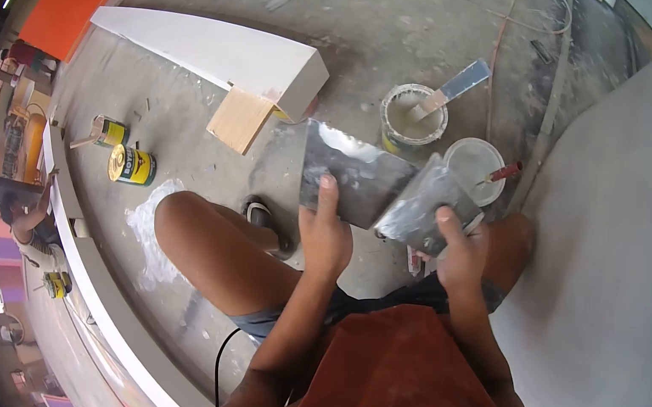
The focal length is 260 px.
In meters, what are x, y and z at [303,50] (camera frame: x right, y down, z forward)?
(-0.064, -0.400, 0.596)

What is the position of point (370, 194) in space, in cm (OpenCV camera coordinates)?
(5.3, -1.1, 30.7)

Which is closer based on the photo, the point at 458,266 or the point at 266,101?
the point at 458,266

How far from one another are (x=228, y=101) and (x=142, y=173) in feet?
2.04

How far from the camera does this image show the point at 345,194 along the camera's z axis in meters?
0.30

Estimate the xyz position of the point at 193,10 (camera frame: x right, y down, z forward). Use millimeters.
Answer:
(-858, -1176, 1131)

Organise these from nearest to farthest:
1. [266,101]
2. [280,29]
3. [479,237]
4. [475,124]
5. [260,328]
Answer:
[479,237] < [260,328] < [266,101] < [475,124] < [280,29]

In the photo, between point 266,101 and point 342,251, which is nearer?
point 342,251

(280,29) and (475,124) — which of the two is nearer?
(475,124)

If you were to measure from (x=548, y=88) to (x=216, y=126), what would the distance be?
1161 millimetres

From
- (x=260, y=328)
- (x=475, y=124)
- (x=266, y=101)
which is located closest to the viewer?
(x=260, y=328)

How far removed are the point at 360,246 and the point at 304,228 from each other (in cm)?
48.9

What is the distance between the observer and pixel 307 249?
0.32m

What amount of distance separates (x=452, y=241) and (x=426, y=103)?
1.465 ft

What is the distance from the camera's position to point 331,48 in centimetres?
84.8

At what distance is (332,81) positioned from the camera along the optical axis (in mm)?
847

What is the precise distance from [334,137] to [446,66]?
28.70 inches

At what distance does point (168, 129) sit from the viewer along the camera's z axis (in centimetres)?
101.2

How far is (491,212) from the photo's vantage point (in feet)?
2.26

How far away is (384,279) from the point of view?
768 mm

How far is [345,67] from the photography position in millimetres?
835

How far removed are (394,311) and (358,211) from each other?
0.684 feet

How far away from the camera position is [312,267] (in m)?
0.31
